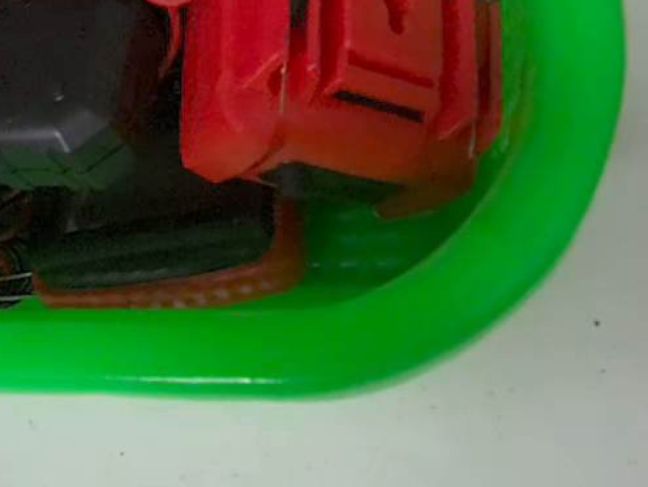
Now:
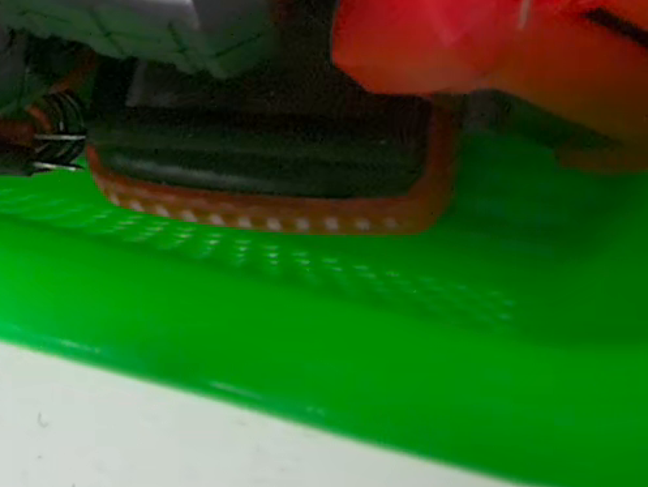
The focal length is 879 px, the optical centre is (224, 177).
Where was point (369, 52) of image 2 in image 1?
[200, 152]
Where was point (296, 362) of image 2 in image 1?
[143, 352]
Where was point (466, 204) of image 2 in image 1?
[324, 264]
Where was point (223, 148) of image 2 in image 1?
[127, 250]
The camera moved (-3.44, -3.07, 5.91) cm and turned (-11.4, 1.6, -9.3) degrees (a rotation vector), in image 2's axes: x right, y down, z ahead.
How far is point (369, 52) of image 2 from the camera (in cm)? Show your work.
Match in image 1: (200, 152)
Lens distortion: small, but non-square pixels can throw off triangulation
Depth by eye ≈ 16.1 cm
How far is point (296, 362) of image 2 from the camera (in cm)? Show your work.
Match in image 1: (143, 352)
Lens distortion: small, but non-square pixels can throw off triangulation
Depth by eye ≈ 12.5 cm
